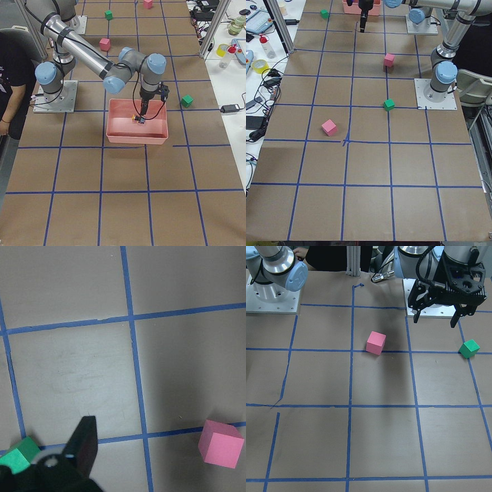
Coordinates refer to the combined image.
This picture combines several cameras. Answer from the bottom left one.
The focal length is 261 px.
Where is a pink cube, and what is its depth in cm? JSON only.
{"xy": [221, 443], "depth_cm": 47.4}
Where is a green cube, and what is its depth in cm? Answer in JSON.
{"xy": [21, 453], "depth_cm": 47.4}
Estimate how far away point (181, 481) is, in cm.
54.5
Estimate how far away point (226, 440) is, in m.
0.473
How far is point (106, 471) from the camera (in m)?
0.537
